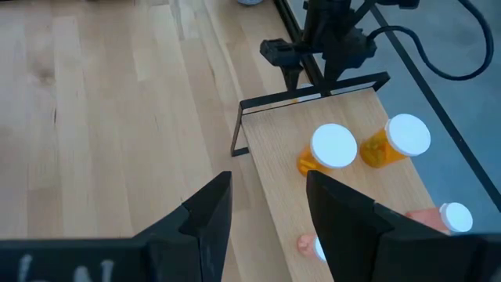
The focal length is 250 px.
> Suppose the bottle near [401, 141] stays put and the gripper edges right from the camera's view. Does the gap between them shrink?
yes
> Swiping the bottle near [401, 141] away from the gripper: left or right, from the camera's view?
right
